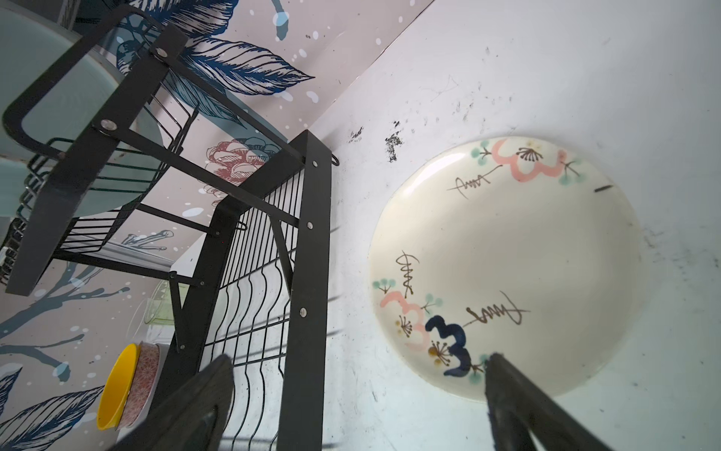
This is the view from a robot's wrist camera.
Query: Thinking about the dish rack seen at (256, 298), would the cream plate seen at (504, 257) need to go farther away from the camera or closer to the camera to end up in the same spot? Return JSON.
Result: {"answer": "farther"}
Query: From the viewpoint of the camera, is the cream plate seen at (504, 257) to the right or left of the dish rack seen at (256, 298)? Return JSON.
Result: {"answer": "right"}
